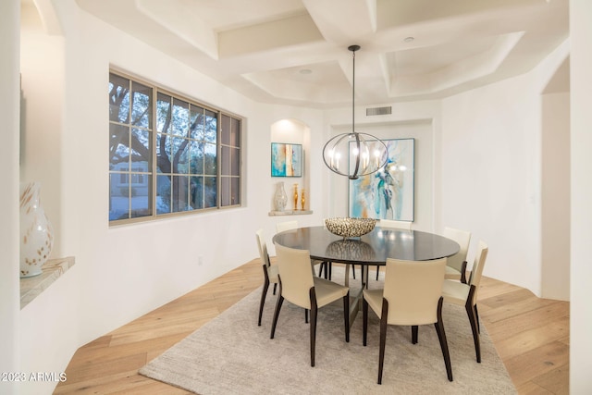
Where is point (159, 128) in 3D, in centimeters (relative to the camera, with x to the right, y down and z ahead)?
(-143, -73, 317)

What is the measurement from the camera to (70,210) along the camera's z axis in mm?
2131

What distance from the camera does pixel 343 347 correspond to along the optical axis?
230 centimetres

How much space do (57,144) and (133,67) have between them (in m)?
1.10

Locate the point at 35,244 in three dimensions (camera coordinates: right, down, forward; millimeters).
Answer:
(-1267, 230, 1475)

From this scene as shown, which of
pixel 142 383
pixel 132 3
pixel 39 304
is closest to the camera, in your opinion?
pixel 39 304

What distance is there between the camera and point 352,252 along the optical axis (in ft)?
7.67

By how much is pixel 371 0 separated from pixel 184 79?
2.08 meters

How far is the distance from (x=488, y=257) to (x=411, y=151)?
6.62ft

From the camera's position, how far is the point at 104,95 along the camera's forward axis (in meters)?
2.45

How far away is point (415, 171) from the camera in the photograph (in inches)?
203

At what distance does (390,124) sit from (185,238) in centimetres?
385

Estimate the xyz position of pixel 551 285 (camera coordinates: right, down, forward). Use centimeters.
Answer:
(279, 96, 331)

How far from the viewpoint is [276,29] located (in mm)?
3025

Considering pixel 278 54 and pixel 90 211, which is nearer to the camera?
pixel 90 211

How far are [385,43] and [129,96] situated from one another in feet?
7.96

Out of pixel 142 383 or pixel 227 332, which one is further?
pixel 227 332

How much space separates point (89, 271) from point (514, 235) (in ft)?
15.0

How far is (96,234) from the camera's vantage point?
7.89 feet

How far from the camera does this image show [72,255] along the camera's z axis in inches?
84.7

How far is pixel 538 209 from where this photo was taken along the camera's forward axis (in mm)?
3355

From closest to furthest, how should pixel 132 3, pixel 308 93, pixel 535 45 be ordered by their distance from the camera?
pixel 132 3, pixel 535 45, pixel 308 93

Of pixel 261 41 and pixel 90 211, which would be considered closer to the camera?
pixel 90 211
